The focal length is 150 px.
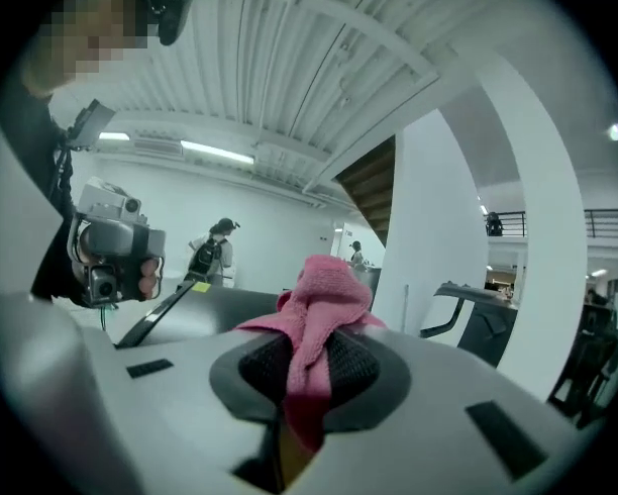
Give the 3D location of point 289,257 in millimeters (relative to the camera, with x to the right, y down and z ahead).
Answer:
(-490, 239, 3753)

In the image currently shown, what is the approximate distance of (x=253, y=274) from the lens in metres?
3.463

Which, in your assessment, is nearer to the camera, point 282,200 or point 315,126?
point 315,126

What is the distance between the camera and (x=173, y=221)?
2735 millimetres

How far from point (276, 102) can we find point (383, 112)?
1.170 meters

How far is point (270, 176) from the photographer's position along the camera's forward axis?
325.2 centimetres

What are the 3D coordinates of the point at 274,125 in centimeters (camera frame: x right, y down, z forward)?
(-47.7, -164.8, 169.9)

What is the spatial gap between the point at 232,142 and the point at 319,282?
305.0cm

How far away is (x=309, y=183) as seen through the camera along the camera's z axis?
108.51 inches

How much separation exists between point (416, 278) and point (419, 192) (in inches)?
30.26

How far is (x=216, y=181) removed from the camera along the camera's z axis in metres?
3.043

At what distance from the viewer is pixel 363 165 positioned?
196.2cm

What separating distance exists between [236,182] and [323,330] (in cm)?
365.0

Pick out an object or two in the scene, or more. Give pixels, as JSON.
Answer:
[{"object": "cloth", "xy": [317, 296]}]

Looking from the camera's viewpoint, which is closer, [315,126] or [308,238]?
[315,126]

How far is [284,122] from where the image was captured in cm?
162.7

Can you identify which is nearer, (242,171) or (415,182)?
(415,182)

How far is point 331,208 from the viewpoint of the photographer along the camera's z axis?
4071mm
